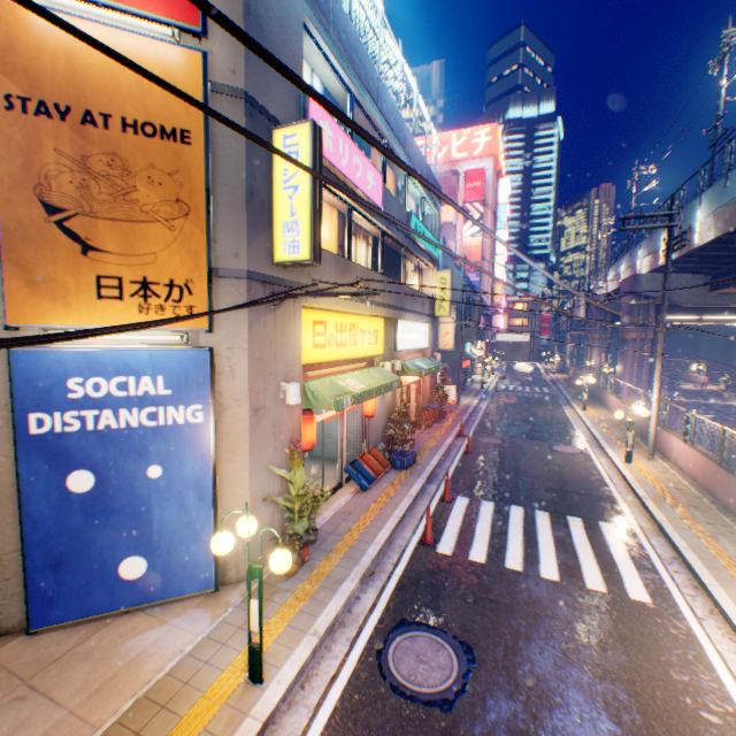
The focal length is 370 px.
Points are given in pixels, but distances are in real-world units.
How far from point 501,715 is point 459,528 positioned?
4702 millimetres

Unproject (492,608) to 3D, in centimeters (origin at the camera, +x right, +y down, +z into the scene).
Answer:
(227, 438, 669)

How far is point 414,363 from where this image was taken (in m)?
16.5

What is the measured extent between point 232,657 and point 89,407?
4.29 metres

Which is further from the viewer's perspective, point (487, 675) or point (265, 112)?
point (265, 112)

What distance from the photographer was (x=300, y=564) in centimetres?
747

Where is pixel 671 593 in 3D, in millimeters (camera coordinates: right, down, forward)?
(5899, 4399, 7164)

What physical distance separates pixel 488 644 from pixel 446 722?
1519 mm

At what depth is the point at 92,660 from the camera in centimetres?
527

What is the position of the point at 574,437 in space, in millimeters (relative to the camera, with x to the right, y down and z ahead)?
(10220, 3444, 18219)

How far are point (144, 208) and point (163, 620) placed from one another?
6602 mm

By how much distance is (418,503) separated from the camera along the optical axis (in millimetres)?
10797

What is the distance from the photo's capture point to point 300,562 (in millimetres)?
7469

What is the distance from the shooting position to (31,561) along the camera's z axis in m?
5.55

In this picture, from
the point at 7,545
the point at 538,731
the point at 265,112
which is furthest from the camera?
the point at 265,112

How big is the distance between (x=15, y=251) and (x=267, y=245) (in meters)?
3.62

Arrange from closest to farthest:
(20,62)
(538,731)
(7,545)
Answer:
(538,731) → (20,62) → (7,545)

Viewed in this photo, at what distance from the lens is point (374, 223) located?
12172 millimetres

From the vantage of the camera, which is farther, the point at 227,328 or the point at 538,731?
the point at 227,328

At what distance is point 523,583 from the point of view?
24.2ft

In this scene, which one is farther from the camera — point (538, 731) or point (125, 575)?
point (125, 575)

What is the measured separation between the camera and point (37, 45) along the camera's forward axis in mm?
5047

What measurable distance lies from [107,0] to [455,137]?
181 feet
